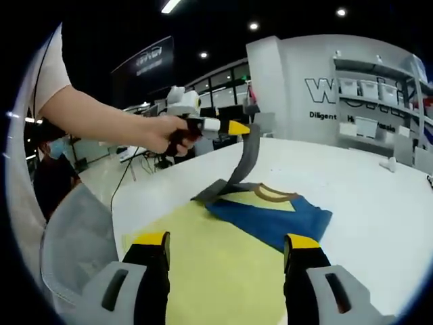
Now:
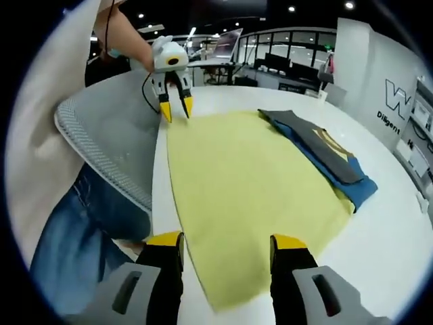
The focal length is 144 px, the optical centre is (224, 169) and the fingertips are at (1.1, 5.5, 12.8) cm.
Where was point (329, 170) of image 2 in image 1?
[275, 236]
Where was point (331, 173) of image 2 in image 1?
[278, 238]
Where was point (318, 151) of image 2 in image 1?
[260, 220]
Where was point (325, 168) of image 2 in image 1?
[271, 235]
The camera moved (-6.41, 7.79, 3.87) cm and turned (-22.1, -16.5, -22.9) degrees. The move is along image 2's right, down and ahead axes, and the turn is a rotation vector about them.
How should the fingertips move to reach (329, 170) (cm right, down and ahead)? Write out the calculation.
Same point in image 1: (275, 236)
Lens distortion: too large to triangulate
Depth ≈ 21.7 cm
Right of the camera ≈ 19.7 cm
Down from the camera ≈ 0.1 cm
Offset = (right, down, depth) − fingertips = (19.7, 0.1, 21.7) − (1.1, 5.5, 12.8) = (18.6, -5.4, 8.9) cm
Would the fingertips close on that exact spot? no
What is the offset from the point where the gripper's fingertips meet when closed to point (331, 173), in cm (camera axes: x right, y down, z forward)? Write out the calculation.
Same point in image 1: (278, 238)
Lens distortion: too large to triangulate
Depth ≈ 21.3 cm
Right of the camera ≈ 19.9 cm
Down from the camera ≈ 0.7 cm
Offset = (right, down, depth) − fingertips = (19.9, 0.7, 21.3) − (1.1, 5.5, 12.8) = (18.8, -4.8, 8.5) cm
Would the fingertips close on that exact spot? no
